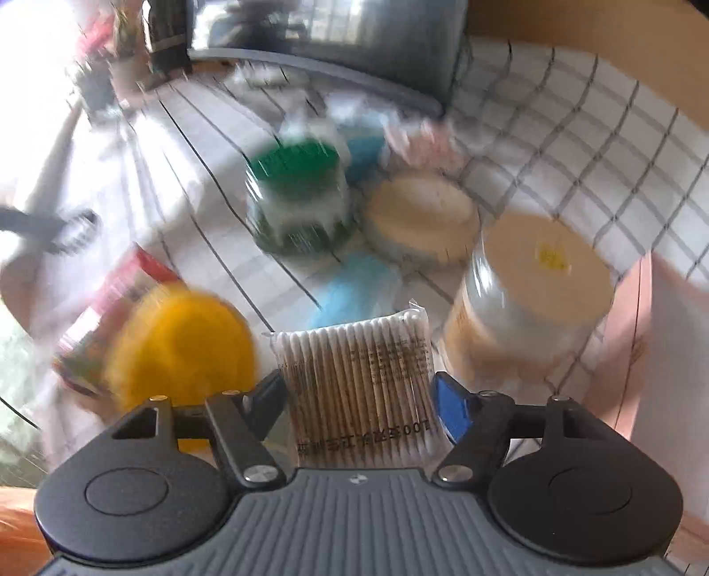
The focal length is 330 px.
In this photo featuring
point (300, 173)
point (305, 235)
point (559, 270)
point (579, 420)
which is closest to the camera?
point (579, 420)

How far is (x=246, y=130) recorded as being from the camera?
12.46 inches

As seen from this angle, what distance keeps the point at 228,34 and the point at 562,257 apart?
64.1 centimetres

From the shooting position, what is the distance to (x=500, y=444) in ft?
0.217

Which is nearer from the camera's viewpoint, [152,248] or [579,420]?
[579,420]

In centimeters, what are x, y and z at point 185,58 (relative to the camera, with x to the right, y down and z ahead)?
(-45.9, -65.8, 61.0)

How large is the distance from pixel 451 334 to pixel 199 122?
1.355 feet

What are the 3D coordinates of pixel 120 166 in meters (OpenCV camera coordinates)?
(-0.370, -0.215, 0.385)

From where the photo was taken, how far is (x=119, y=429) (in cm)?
6.3

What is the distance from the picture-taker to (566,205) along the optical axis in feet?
0.785

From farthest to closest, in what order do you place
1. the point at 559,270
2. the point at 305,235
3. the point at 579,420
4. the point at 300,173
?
the point at 305,235 > the point at 300,173 > the point at 559,270 > the point at 579,420

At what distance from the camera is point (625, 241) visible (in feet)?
0.701

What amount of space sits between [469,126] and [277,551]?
364 millimetres

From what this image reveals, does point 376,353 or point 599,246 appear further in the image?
point 599,246

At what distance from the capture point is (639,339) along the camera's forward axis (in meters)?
0.153

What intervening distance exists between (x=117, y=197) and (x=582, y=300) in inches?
19.08

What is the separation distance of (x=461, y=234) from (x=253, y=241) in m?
0.175

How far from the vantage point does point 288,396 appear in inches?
4.72

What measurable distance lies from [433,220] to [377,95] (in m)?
0.148

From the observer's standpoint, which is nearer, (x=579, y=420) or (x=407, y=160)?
(x=579, y=420)

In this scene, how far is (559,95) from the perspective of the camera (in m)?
0.234

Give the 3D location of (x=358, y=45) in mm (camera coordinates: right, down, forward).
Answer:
(1, -256, 254)

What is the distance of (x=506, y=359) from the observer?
147mm
